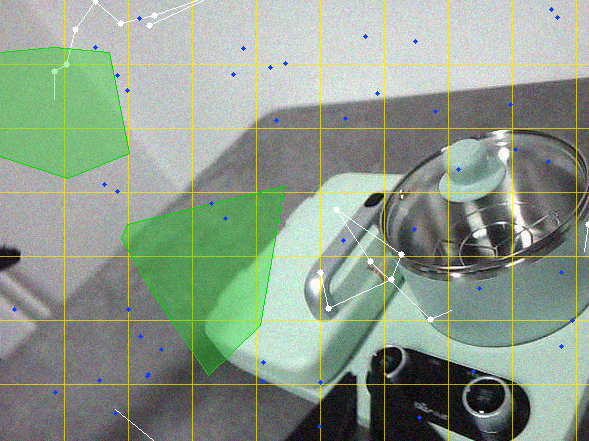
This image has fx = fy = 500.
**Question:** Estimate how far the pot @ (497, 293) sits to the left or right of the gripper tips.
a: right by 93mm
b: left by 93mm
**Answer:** a

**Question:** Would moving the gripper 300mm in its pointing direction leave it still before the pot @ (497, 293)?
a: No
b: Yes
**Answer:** a

